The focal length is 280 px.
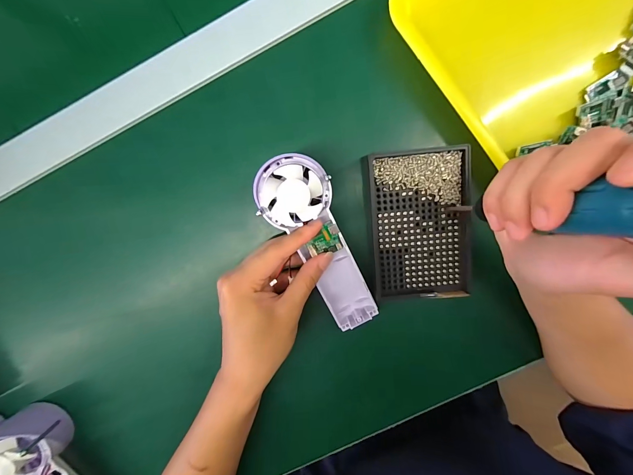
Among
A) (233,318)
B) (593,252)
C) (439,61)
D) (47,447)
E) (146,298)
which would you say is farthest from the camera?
(146,298)

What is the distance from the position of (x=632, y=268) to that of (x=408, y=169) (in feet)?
0.52

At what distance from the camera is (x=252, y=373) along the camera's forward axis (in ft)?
0.72

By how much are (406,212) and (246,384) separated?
20.0 cm

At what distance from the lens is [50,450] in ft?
0.91

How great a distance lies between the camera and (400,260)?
272 mm

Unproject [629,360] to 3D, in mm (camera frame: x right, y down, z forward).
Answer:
(254, 100, 230)

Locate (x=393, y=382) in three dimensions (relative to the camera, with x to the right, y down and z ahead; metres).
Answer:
(0.089, 0.168, 0.329)

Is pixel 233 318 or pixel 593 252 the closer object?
pixel 593 252

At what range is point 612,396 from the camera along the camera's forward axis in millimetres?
247

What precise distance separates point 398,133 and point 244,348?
23.3 centimetres

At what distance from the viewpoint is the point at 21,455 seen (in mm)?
255

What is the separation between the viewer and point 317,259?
0.25 meters

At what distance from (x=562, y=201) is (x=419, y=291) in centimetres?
15.1

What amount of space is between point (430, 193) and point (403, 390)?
0.743ft

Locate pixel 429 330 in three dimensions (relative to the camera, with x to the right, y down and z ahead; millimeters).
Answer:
(134, 111, 338)

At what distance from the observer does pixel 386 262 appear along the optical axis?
0.27m

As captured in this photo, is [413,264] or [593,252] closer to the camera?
[593,252]

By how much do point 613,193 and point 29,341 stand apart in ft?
1.92

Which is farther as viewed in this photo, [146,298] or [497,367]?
[146,298]

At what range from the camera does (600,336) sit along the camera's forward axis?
0.23 m

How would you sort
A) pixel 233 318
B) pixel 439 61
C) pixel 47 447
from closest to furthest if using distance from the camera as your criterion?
pixel 233 318 → pixel 439 61 → pixel 47 447

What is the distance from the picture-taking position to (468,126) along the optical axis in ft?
0.79
